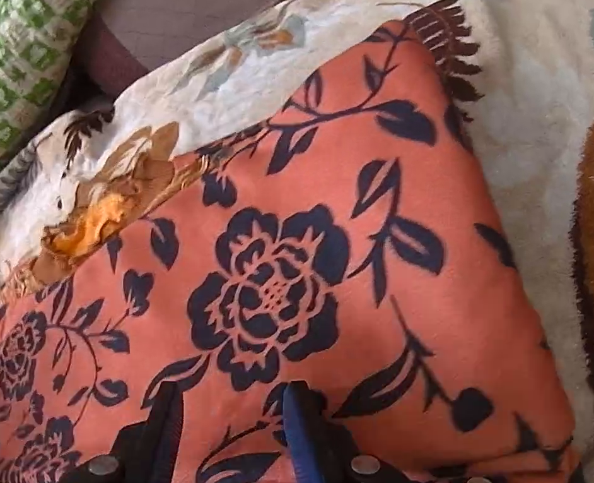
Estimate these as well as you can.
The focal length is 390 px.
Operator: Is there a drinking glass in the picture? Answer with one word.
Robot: No
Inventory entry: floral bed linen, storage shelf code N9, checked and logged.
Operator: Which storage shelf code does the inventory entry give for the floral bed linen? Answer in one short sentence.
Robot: The shelf code is N9.
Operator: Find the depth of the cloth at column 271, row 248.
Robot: I'd estimate 0.160 m.
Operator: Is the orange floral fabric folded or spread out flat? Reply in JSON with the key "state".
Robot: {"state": "folded"}
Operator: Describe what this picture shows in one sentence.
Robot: A gripper's two dark jaws reach toward a folded orange cloth with a dark floral pattern, lying on a cream patterned blanket.
